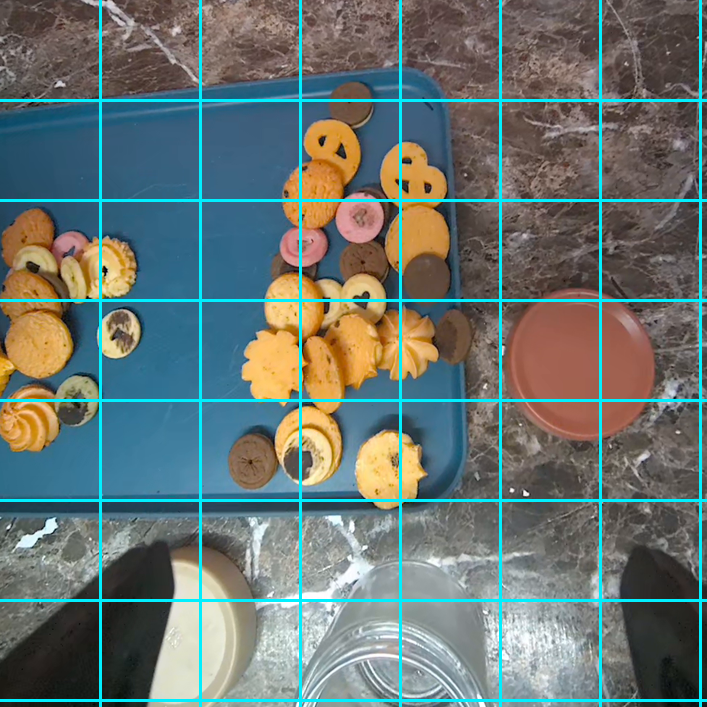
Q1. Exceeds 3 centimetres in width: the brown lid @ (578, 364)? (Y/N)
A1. Y

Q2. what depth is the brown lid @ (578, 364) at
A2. Around 27.9 centimetres.

